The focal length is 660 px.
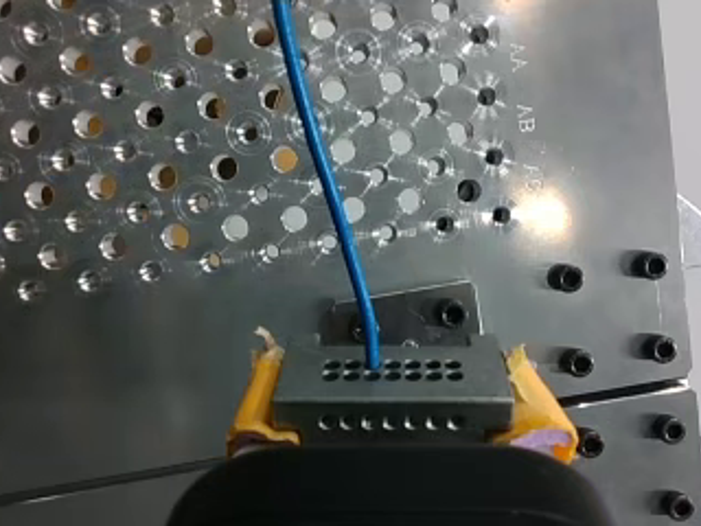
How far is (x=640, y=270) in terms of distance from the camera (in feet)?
0.738

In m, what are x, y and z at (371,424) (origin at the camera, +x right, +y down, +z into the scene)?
(0.004, 0.027, 0.110)

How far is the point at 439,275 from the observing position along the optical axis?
0.226 metres

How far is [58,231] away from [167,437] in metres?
0.078

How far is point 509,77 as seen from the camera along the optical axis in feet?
0.723

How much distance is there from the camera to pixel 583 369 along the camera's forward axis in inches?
9.01

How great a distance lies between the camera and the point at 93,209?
222mm

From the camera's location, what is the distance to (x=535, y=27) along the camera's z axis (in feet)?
0.718

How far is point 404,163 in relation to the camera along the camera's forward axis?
0.222 meters

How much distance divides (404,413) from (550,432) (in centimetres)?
2.4

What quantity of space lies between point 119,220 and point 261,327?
0.058 metres

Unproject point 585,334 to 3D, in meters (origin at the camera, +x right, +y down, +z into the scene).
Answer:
(0.083, 0.025, 0.229)

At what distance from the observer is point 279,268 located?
225mm

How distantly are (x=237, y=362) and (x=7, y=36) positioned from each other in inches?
5.00
